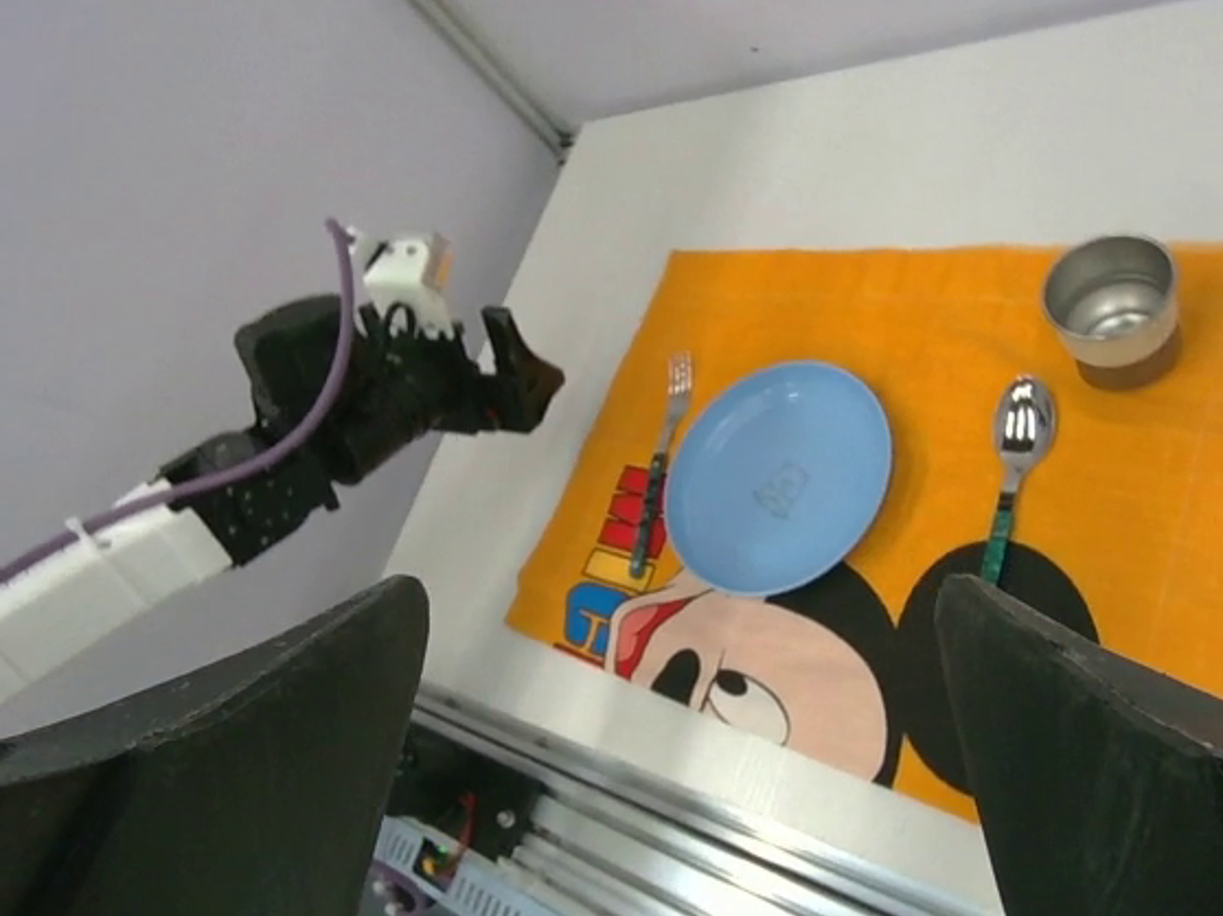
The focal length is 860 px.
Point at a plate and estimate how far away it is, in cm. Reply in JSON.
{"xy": [781, 470], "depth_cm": 69.6}
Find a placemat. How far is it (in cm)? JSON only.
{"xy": [1151, 513], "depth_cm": 53.2}
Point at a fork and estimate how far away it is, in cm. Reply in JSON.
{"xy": [680, 367], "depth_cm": 81.1}
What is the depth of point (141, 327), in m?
0.796
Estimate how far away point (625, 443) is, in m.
0.808
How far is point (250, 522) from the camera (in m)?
0.508
